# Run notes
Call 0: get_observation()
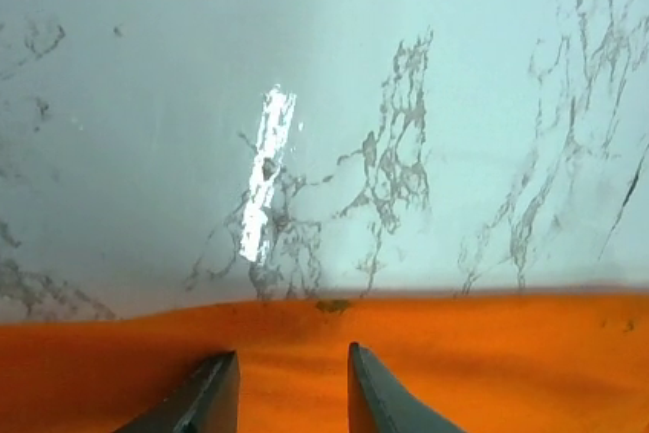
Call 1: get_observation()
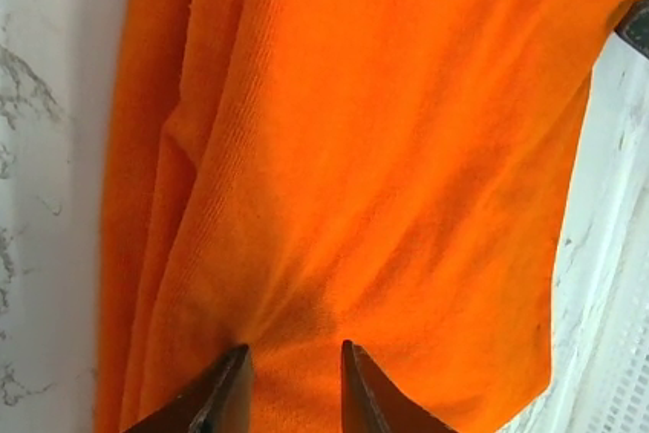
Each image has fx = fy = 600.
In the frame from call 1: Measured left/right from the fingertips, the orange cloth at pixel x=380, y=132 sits 2.3 cm right.
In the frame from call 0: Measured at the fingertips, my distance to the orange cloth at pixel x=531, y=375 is 14.9 cm.
